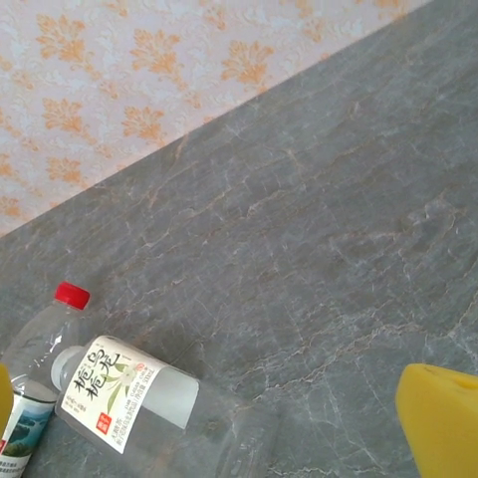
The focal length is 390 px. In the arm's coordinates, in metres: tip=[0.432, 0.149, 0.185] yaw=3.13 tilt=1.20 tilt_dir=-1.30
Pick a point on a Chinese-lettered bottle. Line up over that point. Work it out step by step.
Chinese-lettered bottle: at (52, 331)
Going straight down, the gripper lands at: (389, 461)
Offset right in the picture ≈ -0.250 m
Offset up in the picture ≈ 0.118 m
Picture right, in the arm's axes = (cos(yaw), sin(yaw)) = (cos(3.13), sin(3.13)) = (-1.000, 0.012)
Picture up, in the arm's axes = (-sin(yaw), cos(yaw)) = (-0.012, -1.000)
Move = offset right * picture right + offset up * picture up = -0.250 * (-1.000, 0.012) + 0.118 * (-0.012, -1.000) = (0.249, -0.121) m
Goal = tip + move = (0.432, 0.149) + (0.249, -0.121) = (0.681, 0.028) m
Length of the move = sqrt(0.249^2 + (-0.121)^2) = 0.277 m
Already lined up (within 0.02 m)? 0.277 >= 0.02, so no
